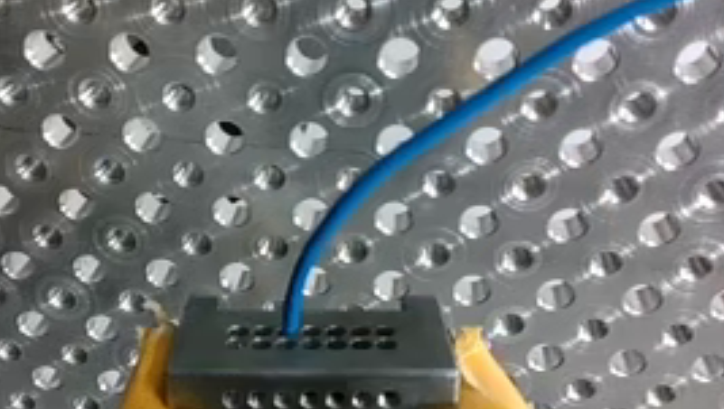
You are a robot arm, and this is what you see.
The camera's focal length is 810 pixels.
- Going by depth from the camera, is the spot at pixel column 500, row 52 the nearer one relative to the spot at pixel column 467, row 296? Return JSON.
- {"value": true}
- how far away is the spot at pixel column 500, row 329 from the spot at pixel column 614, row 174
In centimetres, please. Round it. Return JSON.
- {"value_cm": 5}
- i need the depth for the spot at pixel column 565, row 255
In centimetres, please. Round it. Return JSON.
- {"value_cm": 20}
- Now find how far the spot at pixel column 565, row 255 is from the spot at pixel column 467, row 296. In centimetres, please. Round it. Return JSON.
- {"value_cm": 3}
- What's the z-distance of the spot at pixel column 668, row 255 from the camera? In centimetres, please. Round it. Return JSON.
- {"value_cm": 20}
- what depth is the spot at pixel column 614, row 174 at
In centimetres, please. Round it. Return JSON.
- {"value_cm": 19}
